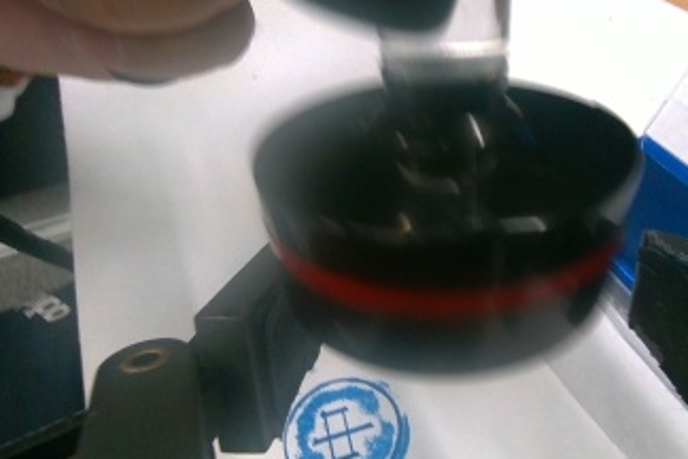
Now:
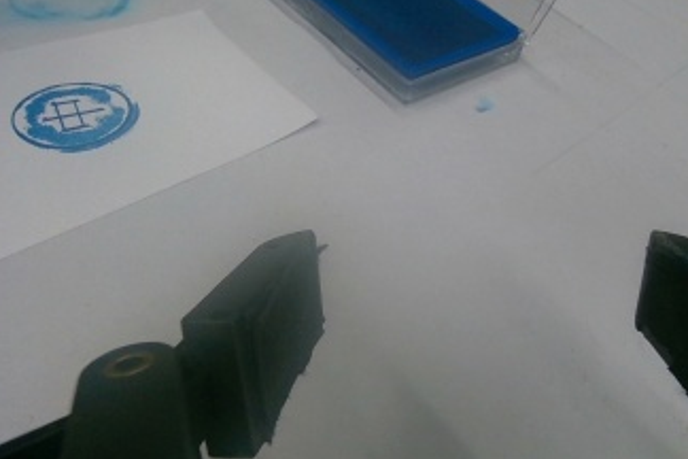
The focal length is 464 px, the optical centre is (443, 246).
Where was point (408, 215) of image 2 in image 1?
out of view
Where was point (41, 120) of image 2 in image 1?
[311, 442]
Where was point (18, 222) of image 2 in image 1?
out of view
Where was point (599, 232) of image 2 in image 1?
out of view
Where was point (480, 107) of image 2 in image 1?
out of view
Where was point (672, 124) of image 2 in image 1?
out of view
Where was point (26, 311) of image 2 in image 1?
out of view
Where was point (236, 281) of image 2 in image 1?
on the gripper
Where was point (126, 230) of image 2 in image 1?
out of view
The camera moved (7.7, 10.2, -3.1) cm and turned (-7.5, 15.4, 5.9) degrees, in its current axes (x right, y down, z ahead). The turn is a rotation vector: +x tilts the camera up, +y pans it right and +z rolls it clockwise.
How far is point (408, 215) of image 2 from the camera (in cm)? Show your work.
In image 1: out of view, so can't triangulate
Estimated depth ≈ 18.5 cm
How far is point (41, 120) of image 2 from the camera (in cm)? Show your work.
In image 1: (311, 442)
Lens distortion: small
Without the rotation = (311, 442) rotated by (7.5, -15.4, -5.9) degrees = (193, 411)
Shift in y = 411 - 120 = 291 px
Pixels from centre = 411 - 246 = 165 px
Depth = (focal length * move down - pixels from centre * move ahead) / shift = (464 * 10.2 - 165 * (-3.1)) / 291 = (4732.8 - (-511.5)) / 291 = 5244.3 / 291 = 18.0 cm
